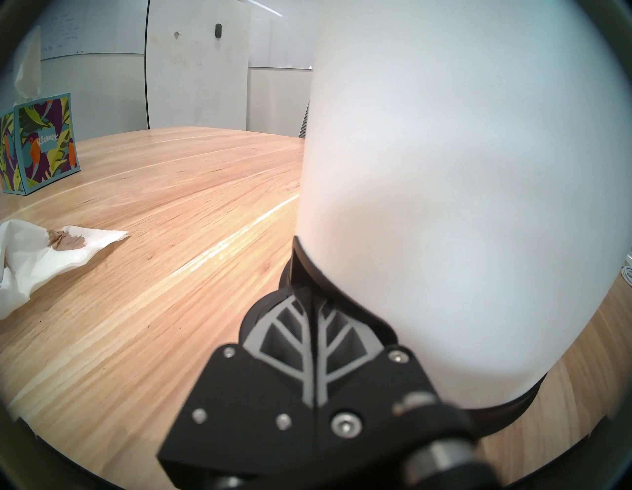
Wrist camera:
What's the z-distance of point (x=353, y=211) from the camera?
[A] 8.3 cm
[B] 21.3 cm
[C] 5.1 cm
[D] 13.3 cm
A
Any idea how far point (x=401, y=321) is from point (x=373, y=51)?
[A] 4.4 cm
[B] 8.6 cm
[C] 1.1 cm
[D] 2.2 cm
B
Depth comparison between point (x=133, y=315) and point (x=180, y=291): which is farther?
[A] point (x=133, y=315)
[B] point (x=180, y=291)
B
